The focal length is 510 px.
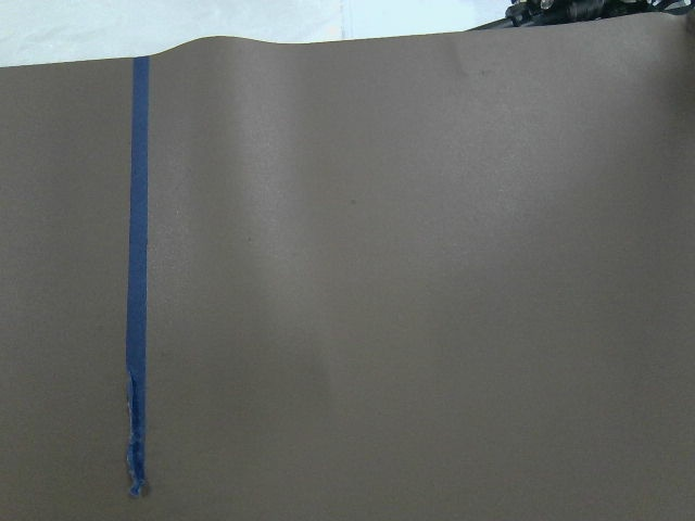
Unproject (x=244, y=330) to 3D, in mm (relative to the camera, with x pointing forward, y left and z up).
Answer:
(266, 54, -35)

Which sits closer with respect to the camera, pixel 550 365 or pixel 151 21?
pixel 550 365

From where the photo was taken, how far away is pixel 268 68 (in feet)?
1.056

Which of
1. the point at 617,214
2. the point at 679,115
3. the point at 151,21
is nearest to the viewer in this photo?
the point at 617,214

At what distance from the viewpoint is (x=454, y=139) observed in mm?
310

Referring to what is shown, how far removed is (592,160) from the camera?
0.307 meters

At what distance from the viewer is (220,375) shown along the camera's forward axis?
25.9cm

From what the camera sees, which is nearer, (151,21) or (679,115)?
(679,115)

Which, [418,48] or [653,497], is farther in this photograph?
[418,48]

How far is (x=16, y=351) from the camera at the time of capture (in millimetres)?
261

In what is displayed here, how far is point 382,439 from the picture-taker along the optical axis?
250 millimetres

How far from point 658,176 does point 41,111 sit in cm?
37.7

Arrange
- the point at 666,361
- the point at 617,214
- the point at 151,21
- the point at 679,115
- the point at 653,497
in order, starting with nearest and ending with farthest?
the point at 653,497 → the point at 666,361 → the point at 617,214 → the point at 679,115 → the point at 151,21

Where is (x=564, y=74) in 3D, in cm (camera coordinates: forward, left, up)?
(32.8, -14.0, 12.3)

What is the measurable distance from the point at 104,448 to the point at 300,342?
0.107m

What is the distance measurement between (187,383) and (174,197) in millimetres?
107

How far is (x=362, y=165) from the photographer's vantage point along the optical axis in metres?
0.302

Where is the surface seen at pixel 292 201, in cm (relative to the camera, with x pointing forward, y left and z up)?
(29.2, 3.2, 3.6)

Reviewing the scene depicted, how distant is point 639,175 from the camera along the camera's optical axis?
0.304 metres

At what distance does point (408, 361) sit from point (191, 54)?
0.233 m

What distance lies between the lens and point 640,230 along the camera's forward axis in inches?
11.50

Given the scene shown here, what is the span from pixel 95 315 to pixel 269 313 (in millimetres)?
92

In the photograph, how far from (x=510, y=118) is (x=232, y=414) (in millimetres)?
238
